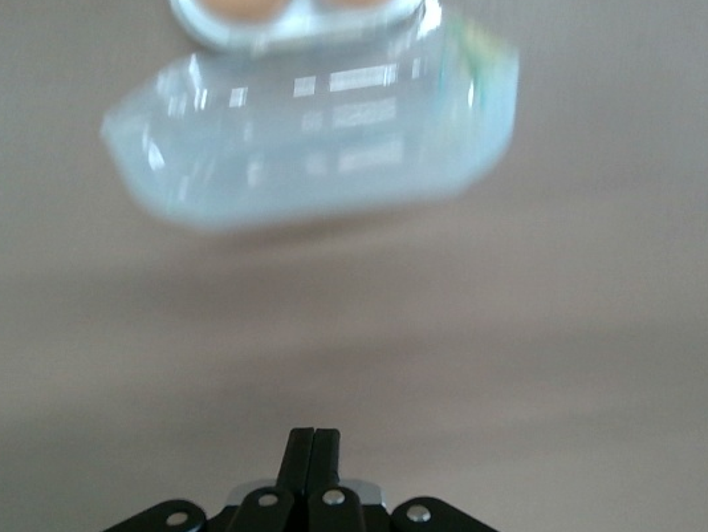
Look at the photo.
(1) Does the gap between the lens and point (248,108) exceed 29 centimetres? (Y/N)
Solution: N.
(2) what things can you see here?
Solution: a black gripper, a shiny see-through plastic item, part of a pale container holding tan round things, and a plain greyish surface.
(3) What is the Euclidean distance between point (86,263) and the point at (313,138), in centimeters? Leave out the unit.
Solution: 12.2
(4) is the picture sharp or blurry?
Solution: pretty blurry, especially toward the top
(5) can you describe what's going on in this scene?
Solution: a black gripper with its fingers together pokes in from the bottom, over a plain grey-brown surface. near the top there's a shiny, clear plastic-looking thing with bright reflections on it. part of a pale container with round tan things in it is cut off by the top edge.
